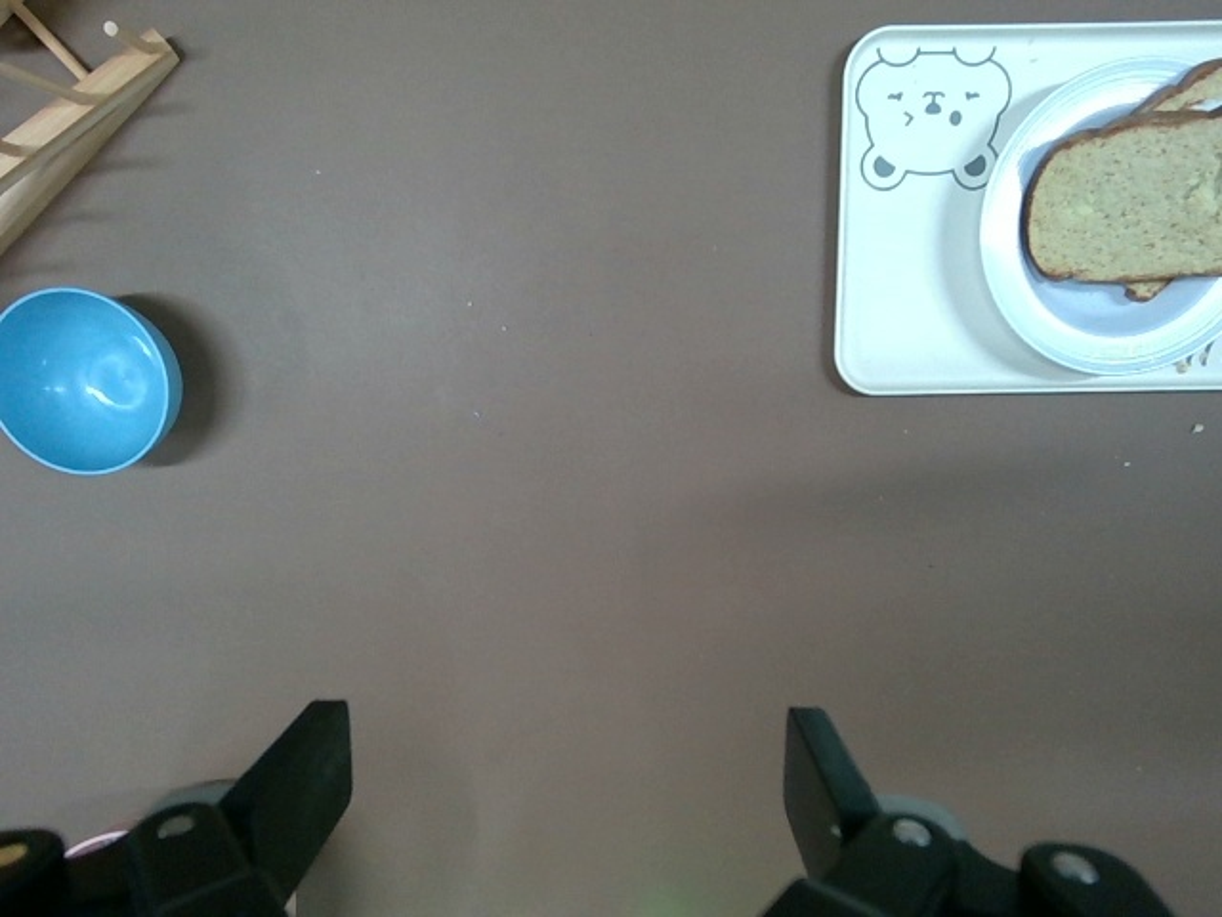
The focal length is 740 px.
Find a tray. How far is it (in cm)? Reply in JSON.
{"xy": [917, 287], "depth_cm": 57.2}
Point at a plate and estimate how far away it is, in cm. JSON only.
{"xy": [1070, 331], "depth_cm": 57.7}
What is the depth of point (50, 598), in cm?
61.4
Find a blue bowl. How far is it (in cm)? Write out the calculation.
Location: (77, 379)
Endpoints: (91, 291), (91, 474)
Span in pixels = 474 − 291 = 183 px
Physical span ≈ 13.6 cm
Depth = focal length × physical span ÷ span in pixels = 740 × 13.6 ÷ 183 = 55.0 cm
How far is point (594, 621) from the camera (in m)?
0.619
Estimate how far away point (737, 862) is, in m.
0.659
